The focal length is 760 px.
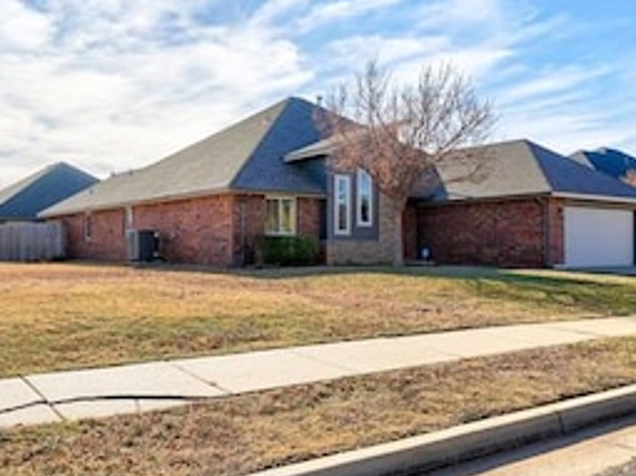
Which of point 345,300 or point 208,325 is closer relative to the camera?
point 208,325

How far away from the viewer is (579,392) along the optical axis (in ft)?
21.9

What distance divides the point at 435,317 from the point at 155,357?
4.87 metres

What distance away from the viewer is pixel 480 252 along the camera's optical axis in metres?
25.8

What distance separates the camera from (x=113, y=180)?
3472 centimetres

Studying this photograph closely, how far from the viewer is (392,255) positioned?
79.2ft

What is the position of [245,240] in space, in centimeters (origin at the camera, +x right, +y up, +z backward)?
(-220, -10, -2310)

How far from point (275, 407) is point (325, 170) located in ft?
61.6

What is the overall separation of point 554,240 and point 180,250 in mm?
12371

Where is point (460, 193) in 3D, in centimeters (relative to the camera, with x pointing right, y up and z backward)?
(490, 152, -2614)

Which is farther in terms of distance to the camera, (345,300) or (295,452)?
(345,300)

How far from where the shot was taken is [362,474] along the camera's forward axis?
191 inches

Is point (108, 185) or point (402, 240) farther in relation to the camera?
point (108, 185)

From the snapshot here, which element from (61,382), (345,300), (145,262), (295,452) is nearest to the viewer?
(295,452)

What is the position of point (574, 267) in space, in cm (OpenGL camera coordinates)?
(833, -99, -2455)

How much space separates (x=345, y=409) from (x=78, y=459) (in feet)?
7.08

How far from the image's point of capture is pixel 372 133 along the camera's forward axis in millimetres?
22345

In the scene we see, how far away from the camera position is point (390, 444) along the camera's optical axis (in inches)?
204

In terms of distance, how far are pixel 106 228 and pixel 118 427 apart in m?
26.8

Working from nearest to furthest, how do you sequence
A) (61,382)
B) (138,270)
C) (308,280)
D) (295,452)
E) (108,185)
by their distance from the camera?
(295,452), (61,382), (308,280), (138,270), (108,185)

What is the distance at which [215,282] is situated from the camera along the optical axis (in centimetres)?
1646

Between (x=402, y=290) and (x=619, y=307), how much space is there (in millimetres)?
4028

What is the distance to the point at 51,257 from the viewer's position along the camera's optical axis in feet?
114
